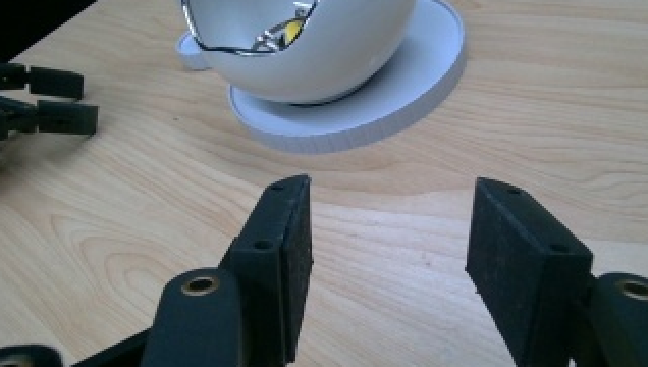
(1) Give me the depth of the point at column 125, row 284. Use a full sentence.
Solution: The z-distance from the camera to the point at column 125, row 284 is 251 mm.
(2) Report the depth value at the point at column 636, row 98. Use a full sentence.
Solution: From the lens, the point at column 636, row 98 is about 221 mm away.
(3) The point at column 589, row 345 is it farther from camera than the point at column 131, row 243?
Solution: No.
